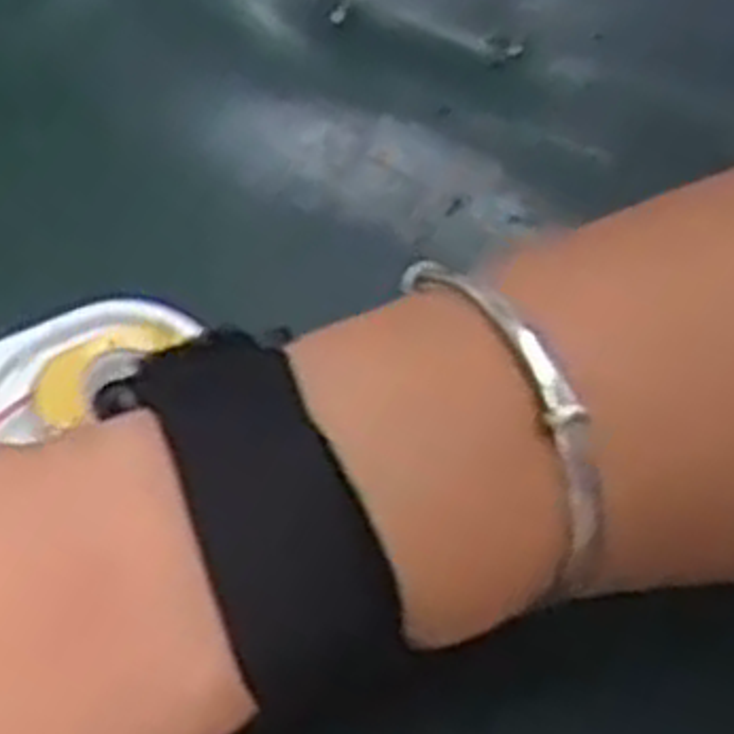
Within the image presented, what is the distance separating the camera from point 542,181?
1.236 feet

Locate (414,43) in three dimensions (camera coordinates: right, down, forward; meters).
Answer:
(0.012, -0.080, 0.376)

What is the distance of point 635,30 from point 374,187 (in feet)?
0.296

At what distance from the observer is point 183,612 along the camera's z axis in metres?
0.220

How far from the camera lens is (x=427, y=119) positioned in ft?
1.232

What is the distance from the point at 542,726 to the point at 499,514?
0.253 feet

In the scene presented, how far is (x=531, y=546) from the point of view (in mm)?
243

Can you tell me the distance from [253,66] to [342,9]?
0.028 m

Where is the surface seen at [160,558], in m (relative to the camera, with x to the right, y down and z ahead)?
(-0.030, 0.028, 0.221)

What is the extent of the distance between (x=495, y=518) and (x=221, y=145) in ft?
0.517

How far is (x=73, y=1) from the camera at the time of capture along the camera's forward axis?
14.72 inches

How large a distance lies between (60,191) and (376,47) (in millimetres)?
88

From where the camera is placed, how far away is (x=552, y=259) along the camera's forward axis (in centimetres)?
28.8

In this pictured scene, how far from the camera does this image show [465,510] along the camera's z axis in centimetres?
23.6

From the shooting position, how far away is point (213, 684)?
0.223 meters

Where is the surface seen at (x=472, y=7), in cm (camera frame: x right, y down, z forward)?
(2.7, -9.2, 39.0)

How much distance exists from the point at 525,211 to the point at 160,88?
94 millimetres

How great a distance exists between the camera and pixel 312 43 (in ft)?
1.253
